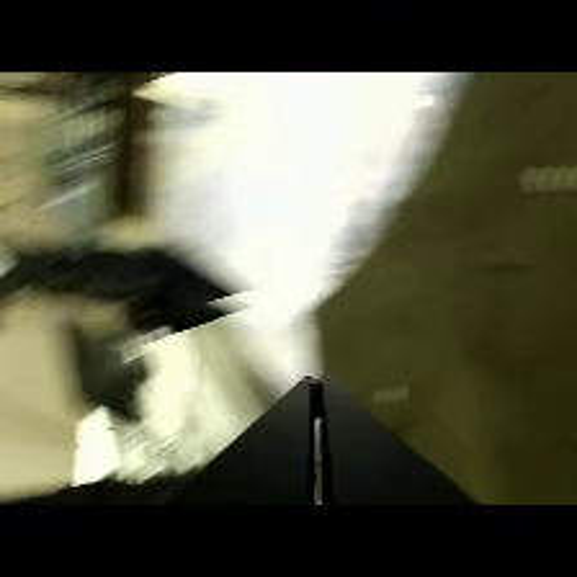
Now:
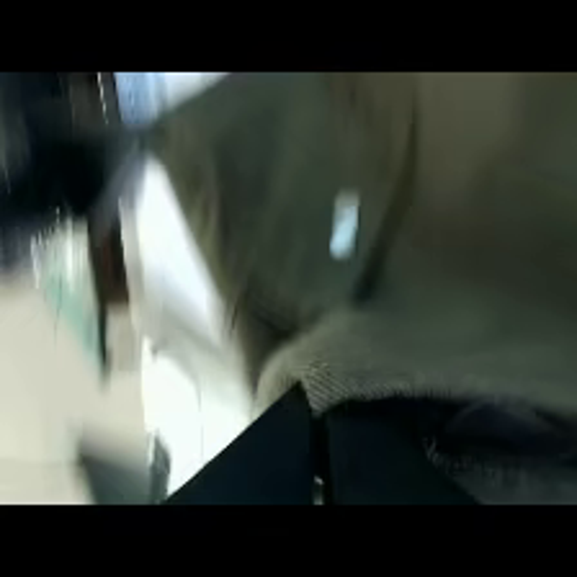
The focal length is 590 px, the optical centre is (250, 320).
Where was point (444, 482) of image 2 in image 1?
on the gripper
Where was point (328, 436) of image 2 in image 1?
on the gripper
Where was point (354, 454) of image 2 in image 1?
on the gripper
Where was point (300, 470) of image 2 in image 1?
on the gripper
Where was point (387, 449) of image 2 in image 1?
on the gripper
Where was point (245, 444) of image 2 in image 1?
on the gripper
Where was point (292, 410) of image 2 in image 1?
on the gripper
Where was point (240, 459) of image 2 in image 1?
on the gripper
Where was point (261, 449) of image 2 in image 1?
on the gripper
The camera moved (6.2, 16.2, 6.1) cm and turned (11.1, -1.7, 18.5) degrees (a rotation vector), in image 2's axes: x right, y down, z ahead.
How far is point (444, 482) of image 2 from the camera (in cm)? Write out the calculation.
Same point in image 1: it moves with the camera, so can't triangulate
Estimated depth: about 10.5 cm
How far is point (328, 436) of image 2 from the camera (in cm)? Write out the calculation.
Same point in image 1: it moves with the camera, so can't triangulate
Estimated depth: about 12.9 cm
